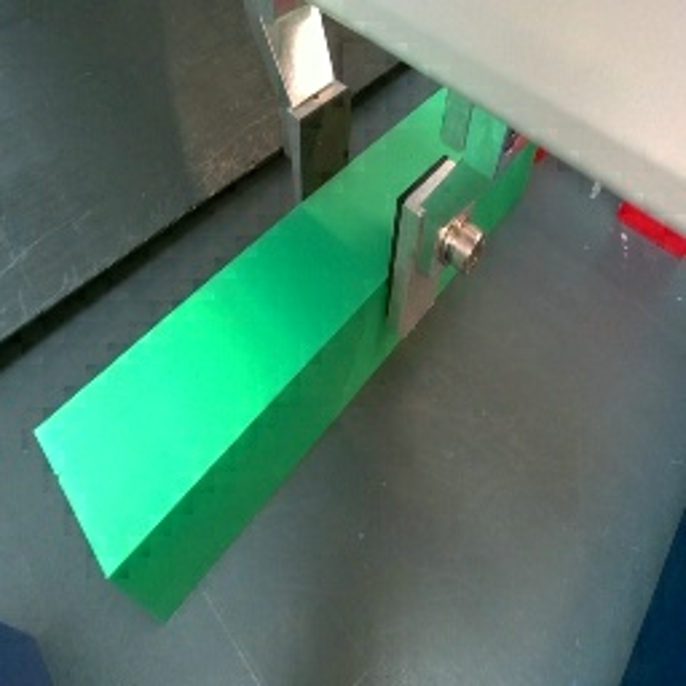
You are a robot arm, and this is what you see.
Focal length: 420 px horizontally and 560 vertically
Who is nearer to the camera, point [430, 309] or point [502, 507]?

I'd say point [502, 507].

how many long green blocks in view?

Just one.

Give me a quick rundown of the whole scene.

A long green block sits between metal gripper fingers over a smooth grey surface. A scuffed dark panel is at the upper left, a pale cover cuts across the upper right, and bits of red and blue show near the edges.

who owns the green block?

Can't tell who owns it from the photo.

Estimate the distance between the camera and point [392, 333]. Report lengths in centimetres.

I'd say 15.2 cm.

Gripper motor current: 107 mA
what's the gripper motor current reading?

107 mA

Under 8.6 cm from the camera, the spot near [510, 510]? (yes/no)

no

